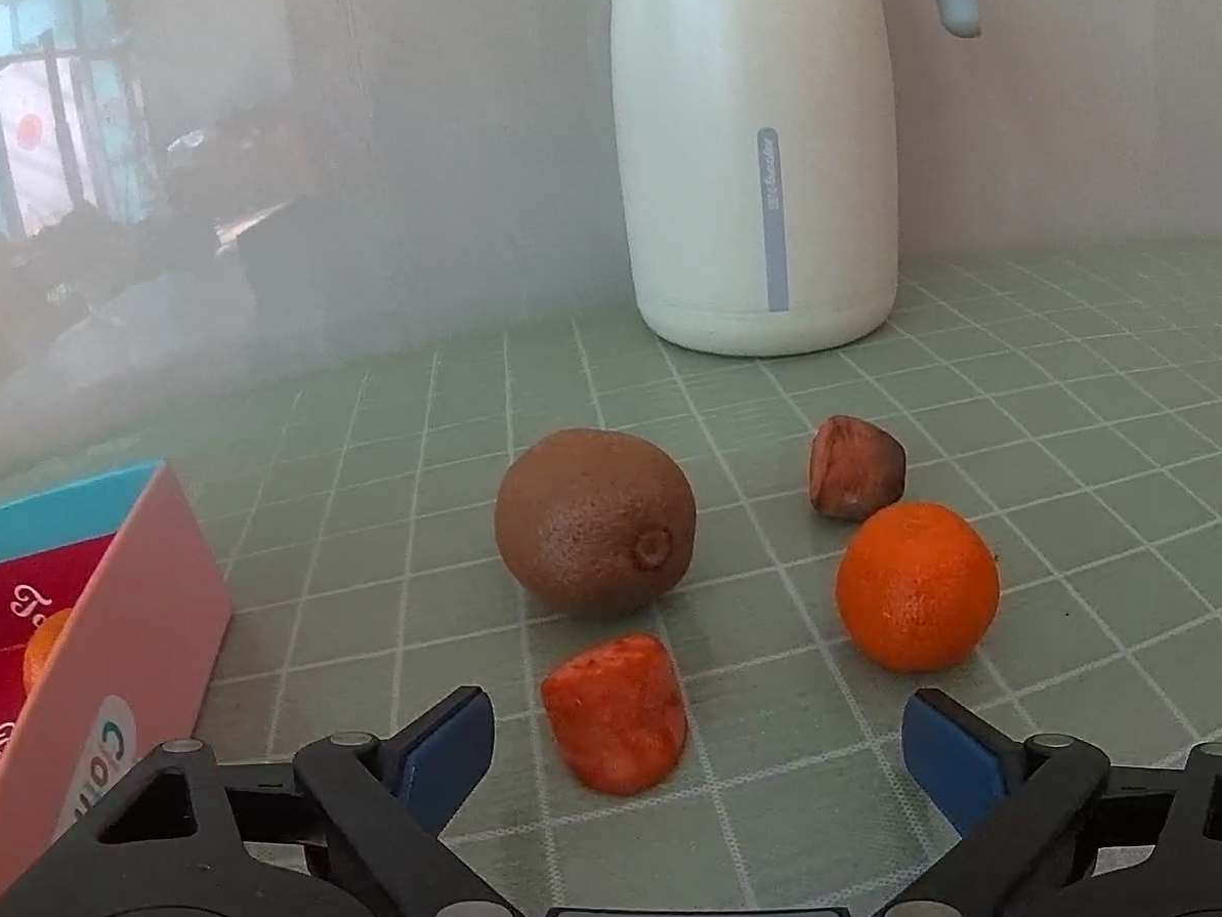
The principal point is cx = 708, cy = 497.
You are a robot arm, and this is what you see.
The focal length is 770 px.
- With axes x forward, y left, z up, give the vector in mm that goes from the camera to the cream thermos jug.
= (253, -19, 184)
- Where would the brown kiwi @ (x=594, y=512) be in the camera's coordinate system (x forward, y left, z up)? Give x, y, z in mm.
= (178, 25, 1)
